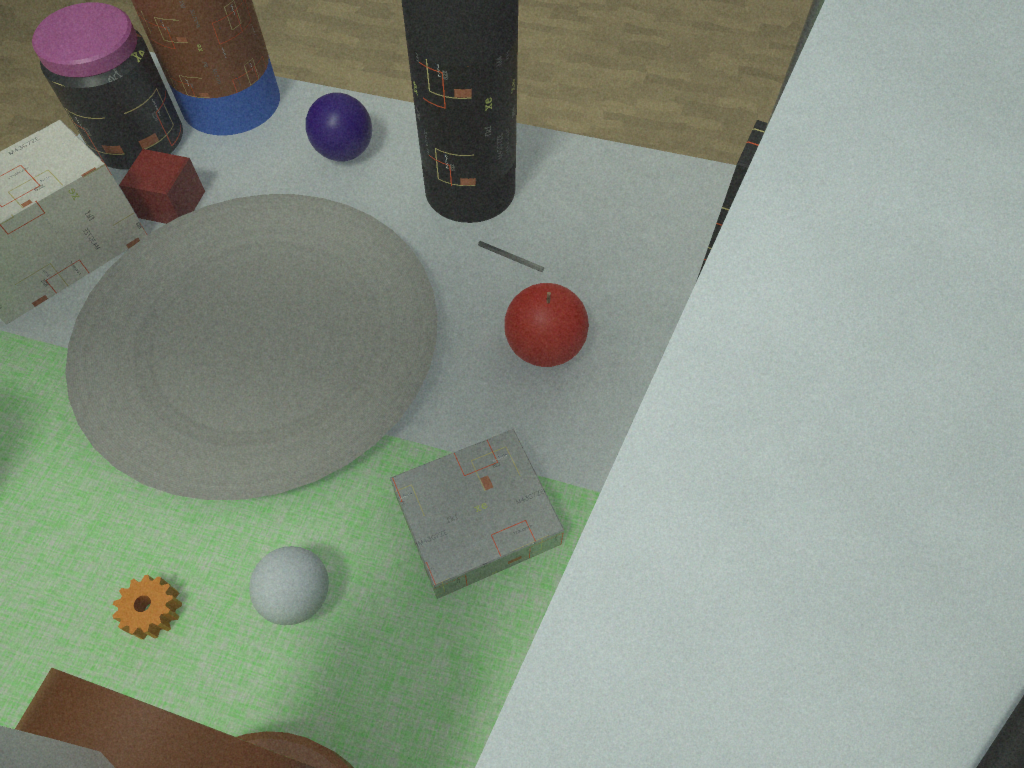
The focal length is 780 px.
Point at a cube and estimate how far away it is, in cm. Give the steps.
Location: (162, 186)
Opposite edges: (144, 149), (175, 217)
Apparent size = sqrt((175 - 144)**2 + (217 - 149)**2) = 75 px
Physical size ~ 6.0 cm
Distance from the camera = focal length * physical size / apparent size = 780 * 6.0 / 75 = 62.4 cm
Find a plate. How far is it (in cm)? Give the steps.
Location: (251, 347)
Opposite edges: (75, 417), (427, 277)
Apparent size = sqrt((427 - 75)**2 + (417 - 277)**2) = 379 px
Physical size ~ 26.0 cm
Distance from the camera = focal length * physical size / apparent size = 780 * 26.0 / 379 = 53.5 cm
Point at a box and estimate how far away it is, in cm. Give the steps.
Location: (477, 512)
Opposite edges: (413, 538), (542, 486)
Apparent size = sqrt((542 - 413)**2 + (538 - 486)**2) = 139 px
Physical size ~ 8.6 cm
Distance from the camera = focal length * physical size / apparent size = 780 * 8.6 / 139 = 48.3 cm
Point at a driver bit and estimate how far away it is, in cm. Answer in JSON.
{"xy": [511, 256], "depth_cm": 61.8}
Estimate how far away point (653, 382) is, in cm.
18.9
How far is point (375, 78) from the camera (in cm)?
177.9
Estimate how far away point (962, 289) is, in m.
0.204
